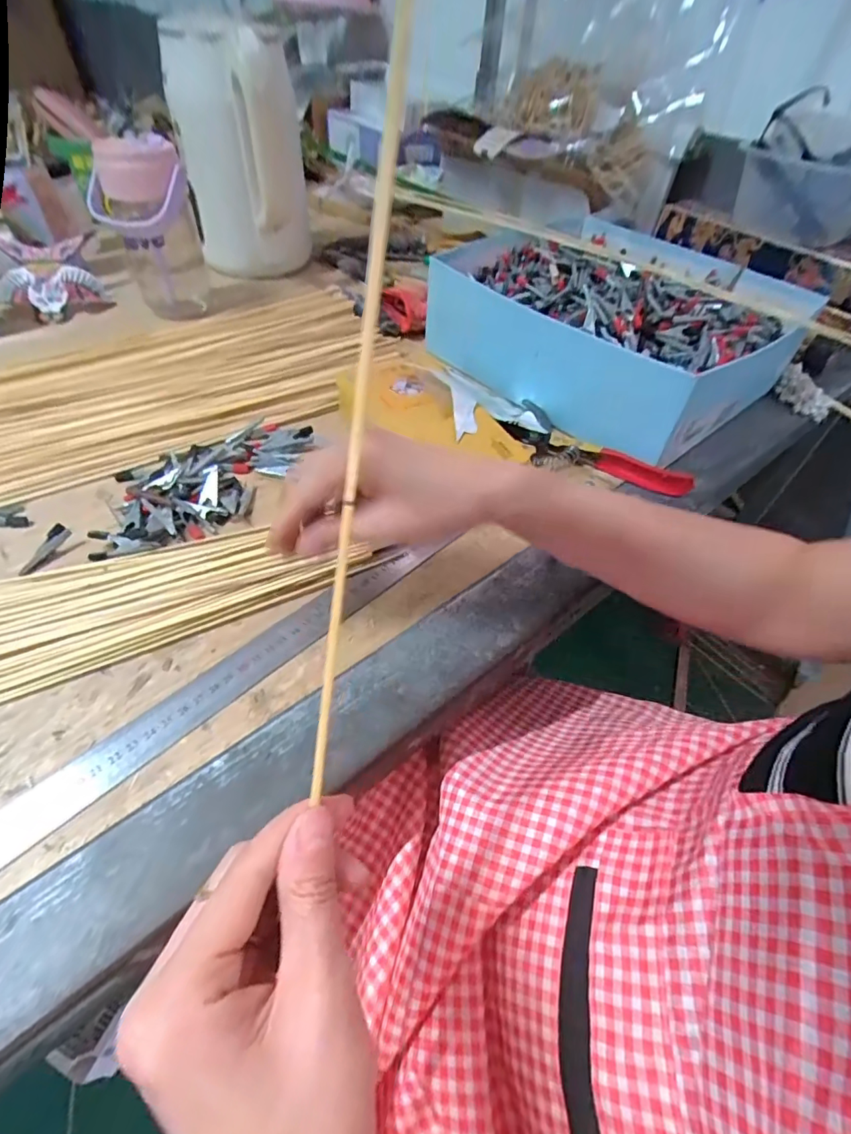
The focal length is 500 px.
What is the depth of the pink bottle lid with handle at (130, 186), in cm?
52.2
